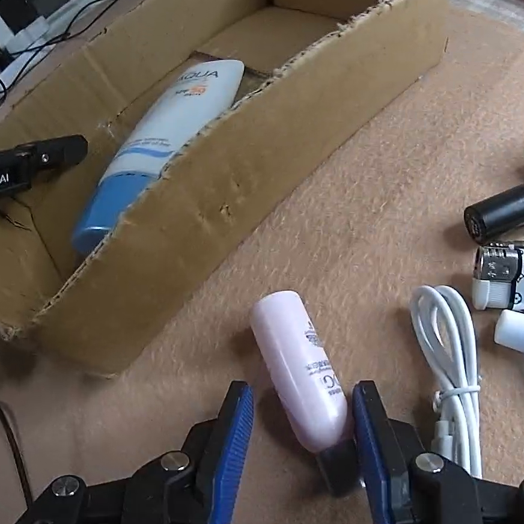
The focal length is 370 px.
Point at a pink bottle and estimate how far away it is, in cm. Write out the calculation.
Location: (297, 362)
Edge pixels: (282, 404), (338, 380)
Span in the image = √((338 − 282)² + (404 − 380)²) = 61 px
Actual span ≈ 1.9 cm
Distance from the camera = focal length × actual span / span in the image = 370 × 1.9 / 61 = 11.5 cm
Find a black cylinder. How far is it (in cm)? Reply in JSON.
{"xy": [521, 205], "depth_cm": 12.4}
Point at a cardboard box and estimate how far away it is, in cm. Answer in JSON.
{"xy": [287, 15], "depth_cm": 21.5}
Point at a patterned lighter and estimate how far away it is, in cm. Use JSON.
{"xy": [514, 278], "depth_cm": 11.6}
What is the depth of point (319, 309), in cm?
14.0
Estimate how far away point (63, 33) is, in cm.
35.1
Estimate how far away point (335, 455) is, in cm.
10.9
